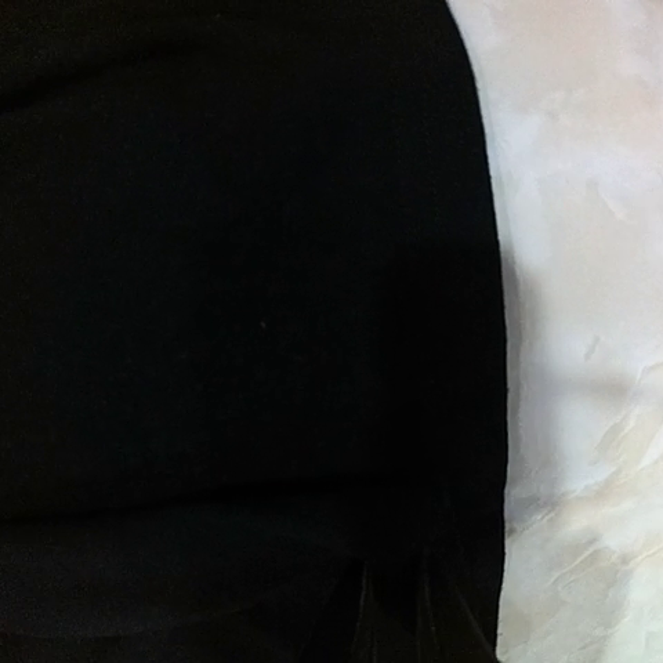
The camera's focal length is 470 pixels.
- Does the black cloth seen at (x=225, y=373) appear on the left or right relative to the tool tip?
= left
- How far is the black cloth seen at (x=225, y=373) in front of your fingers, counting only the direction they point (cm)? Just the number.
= 2.9
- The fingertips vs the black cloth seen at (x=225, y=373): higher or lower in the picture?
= lower
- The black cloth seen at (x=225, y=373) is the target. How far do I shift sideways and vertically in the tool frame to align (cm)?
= left by 3.9, up by 3.4
